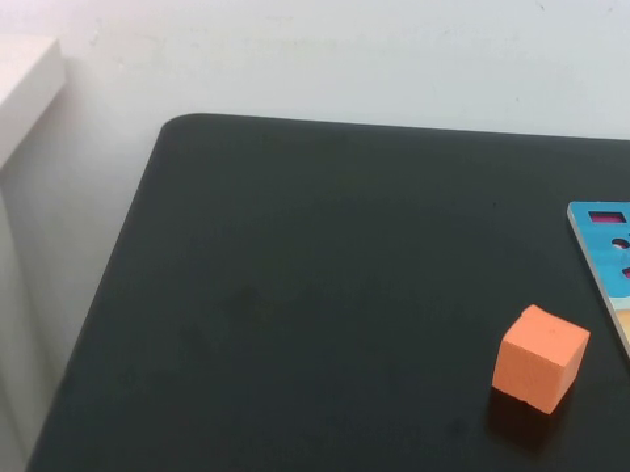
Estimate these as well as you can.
How wide does the orange cube located at 540,358 measure?
Answer:
4.1 centimetres.
How far back from the lens is the orange cube located at 540,358?
Answer:
38.0 centimetres.
